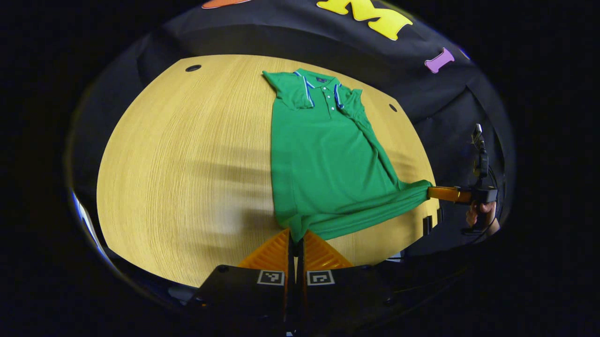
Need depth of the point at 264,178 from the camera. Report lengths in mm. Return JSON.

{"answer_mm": 227}

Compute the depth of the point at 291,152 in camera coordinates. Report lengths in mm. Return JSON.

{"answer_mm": 258}

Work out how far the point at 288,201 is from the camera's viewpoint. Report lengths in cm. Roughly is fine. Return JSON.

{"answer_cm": 22}

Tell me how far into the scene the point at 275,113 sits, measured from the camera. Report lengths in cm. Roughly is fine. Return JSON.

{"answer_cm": 28}

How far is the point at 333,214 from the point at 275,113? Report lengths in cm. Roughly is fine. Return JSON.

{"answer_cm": 24}

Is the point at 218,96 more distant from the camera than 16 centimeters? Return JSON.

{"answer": true}

